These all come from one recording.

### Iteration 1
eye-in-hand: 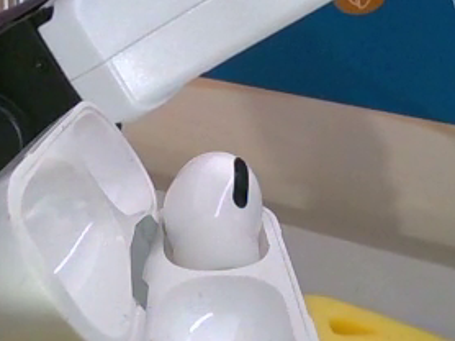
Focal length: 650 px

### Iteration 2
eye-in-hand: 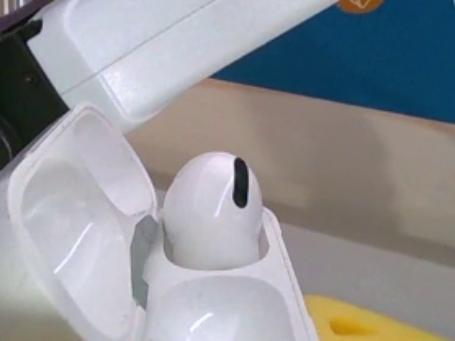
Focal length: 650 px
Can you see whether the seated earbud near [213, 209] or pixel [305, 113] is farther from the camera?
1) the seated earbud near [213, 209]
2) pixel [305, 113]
2

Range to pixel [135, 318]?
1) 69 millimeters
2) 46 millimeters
1

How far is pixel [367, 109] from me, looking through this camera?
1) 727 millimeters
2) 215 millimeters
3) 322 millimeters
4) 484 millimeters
1

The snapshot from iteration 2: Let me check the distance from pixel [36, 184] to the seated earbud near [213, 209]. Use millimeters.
25 millimeters

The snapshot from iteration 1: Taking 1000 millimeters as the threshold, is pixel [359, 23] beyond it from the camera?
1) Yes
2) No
2

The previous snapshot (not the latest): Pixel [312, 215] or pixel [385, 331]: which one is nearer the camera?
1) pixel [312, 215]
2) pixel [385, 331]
2

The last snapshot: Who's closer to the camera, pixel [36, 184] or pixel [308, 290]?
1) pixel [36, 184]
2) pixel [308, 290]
1

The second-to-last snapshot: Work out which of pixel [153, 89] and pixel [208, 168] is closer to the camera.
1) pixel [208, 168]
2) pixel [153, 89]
1

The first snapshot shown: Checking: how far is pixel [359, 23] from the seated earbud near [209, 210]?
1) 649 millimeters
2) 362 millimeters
1

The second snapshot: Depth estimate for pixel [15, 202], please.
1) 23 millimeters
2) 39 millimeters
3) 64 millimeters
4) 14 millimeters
3

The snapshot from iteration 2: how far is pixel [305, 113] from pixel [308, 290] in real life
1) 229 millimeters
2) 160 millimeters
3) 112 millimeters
1

